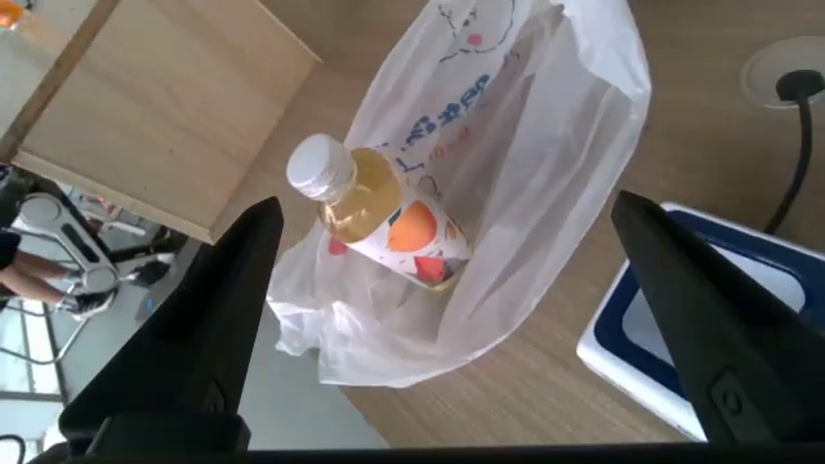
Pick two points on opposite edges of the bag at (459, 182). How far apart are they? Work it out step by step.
Real size ~ 19.5 cm
Edges: (352, 123), (575, 247)
Size in the image = sqrt((575 - 352)**2 + (247 - 123)**2) = 255 px
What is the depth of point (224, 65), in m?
0.584
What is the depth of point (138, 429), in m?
0.058
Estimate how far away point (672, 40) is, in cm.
35.5
